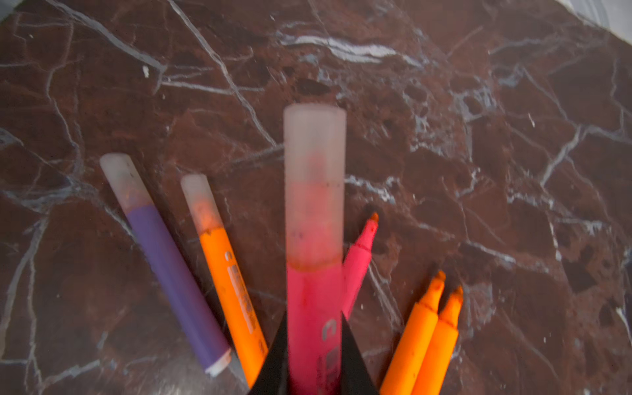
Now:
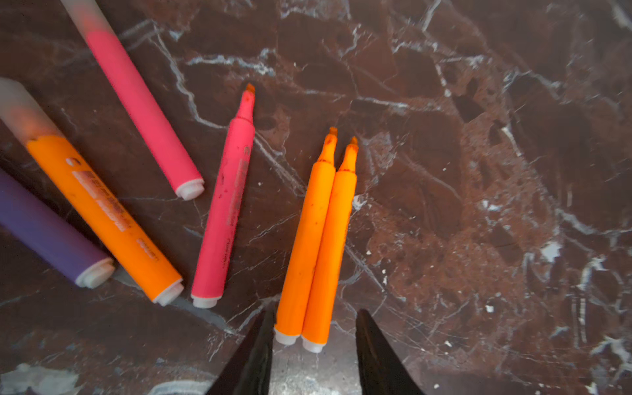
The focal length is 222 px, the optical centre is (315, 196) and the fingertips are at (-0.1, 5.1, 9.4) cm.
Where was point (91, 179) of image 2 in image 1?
[236, 275]
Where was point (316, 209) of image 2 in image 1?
[415, 359]
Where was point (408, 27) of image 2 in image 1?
[526, 179]
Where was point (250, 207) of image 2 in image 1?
[349, 329]
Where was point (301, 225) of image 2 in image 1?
[395, 368]
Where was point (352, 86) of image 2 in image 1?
[463, 228]
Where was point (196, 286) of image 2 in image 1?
out of view
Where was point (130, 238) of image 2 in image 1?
[254, 341]
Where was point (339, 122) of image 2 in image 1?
[444, 262]
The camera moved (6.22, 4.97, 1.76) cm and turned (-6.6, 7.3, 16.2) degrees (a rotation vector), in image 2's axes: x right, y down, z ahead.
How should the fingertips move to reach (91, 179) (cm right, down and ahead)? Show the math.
Same point in image 1: (236, 275)
Lens distortion: small
Without the rotation = (236, 275) rotated by (6.6, -7.3, -16.2) degrees = (229, 273)
Shift in x = 229 − 91 = 138 px
Pixels from centre = 229 − 315 = -86 px
Depth = (focal length × move right − pixels from centre × move ahead) / shift = (222 × 6.22 − (-86) × 1.76) / 138 = (1380.84 − (-151.36)) / 138 = 1532.2 / 138 = 11.1 cm
Right of the camera = (x − centre x) × depth / focal length = (91 − 315) × 11.1 / 222 = -11.2 cm
Down from the camera = (y − centre y) × depth / focal length = (179 − 196) × 11.1 / 222 = -0.8 cm
From the fingertips = (right, down, depth) − fingertips = (-11.2, -0.8, 11.1) − (-0.1, 5.1, 9.4) = (-11.1, -5.9, 1.7) cm
Would the fingertips close on that exact spot? no
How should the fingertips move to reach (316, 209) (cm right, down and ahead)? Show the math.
Same point in image 1: (415, 359)
Lens distortion: small
Without the rotation = (415, 359) rotated by (6.6, -7.3, -16.2) degrees = (410, 290)
Shift in x = 410 − 316 = 94 px
Pixels from centre = 410 − 315 = 95 px
Depth = (focal length × move right − pixels from centre × move ahead) / shift = (222 × 6.22 − 95 × 1.76) / 94 = (1380.84 − 167.2) / 94 = 1213.64 / 94 = 12.9 cm
Right of the camera = (x − centre x) × depth / focal length = (316 − 315) × 12.9 / 222 = 0.1 cm
Down from the camera = (y − centre y) × depth / focal length = (209 − 196) × 12.9 / 222 = 0.8 cm
From the fingertips = (right, down, depth) − fingertips = (0.1, 0.8, 12.9) − (-0.1, 5.1, 9.4) = (0.2, -4.3, 3.5) cm
Would the fingertips close on that exact spot? no
